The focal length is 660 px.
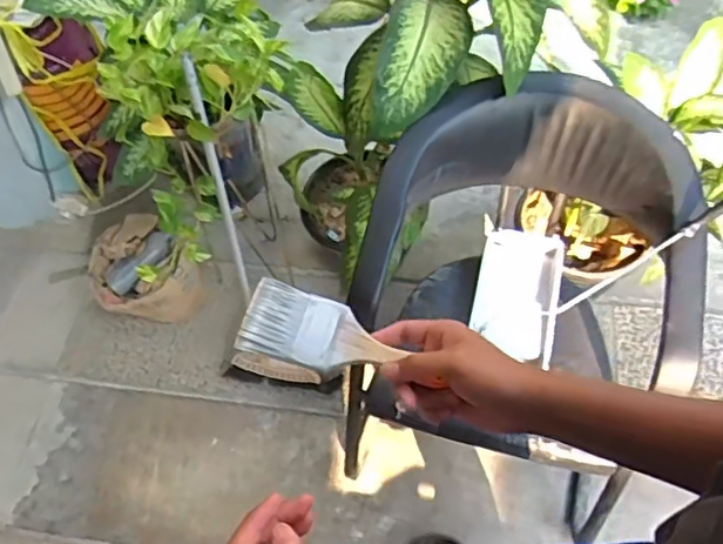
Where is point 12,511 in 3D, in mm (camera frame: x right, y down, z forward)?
(-883, 605, 1646)

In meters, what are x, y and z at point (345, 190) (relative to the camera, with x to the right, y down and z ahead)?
(-0.043, -0.216, 1.758)

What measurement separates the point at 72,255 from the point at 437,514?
1.341m

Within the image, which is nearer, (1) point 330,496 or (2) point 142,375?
(1) point 330,496

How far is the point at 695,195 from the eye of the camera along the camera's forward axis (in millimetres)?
1196

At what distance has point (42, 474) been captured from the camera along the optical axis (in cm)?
169.6

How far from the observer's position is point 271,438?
1.708 metres

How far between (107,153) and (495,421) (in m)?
1.806

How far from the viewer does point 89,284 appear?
1.942m

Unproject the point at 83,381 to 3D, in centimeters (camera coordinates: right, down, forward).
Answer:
(-77.7, 30.5, 182.5)

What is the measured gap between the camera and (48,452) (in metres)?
1.724

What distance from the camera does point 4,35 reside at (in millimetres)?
1516

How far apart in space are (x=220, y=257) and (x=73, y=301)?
1.511 ft

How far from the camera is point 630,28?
2625mm

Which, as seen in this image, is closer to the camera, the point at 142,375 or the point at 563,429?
the point at 563,429

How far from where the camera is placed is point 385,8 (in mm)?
1501

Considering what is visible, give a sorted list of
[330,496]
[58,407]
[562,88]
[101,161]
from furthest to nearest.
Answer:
[101,161] → [58,407] → [330,496] → [562,88]

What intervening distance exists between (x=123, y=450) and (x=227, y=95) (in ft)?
3.250

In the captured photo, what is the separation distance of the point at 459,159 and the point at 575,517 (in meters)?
0.877

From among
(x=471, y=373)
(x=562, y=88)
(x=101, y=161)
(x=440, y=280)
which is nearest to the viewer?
(x=471, y=373)

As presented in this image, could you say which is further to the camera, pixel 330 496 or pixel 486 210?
pixel 486 210

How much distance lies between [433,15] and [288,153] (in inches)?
47.18

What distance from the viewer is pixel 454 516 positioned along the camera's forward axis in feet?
5.267
